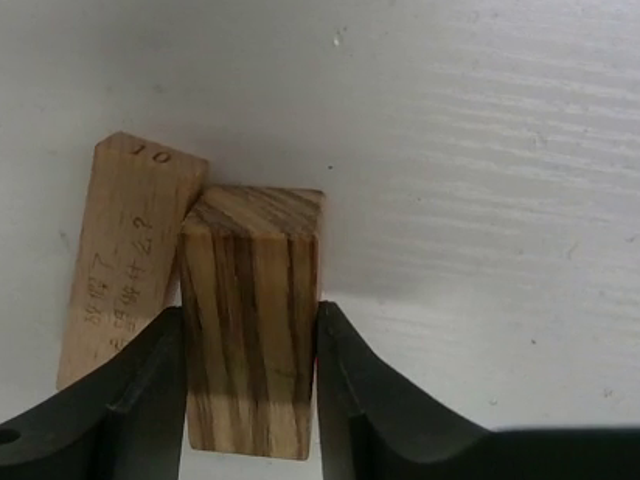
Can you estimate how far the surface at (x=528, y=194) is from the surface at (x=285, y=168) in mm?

57mm

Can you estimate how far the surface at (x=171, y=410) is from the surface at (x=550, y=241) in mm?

96mm

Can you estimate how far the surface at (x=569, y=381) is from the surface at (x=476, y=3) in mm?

99mm

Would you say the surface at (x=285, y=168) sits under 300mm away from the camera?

yep

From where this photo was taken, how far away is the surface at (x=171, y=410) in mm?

118mm

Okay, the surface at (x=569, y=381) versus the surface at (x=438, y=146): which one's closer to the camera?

the surface at (x=438, y=146)

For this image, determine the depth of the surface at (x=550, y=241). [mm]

151mm

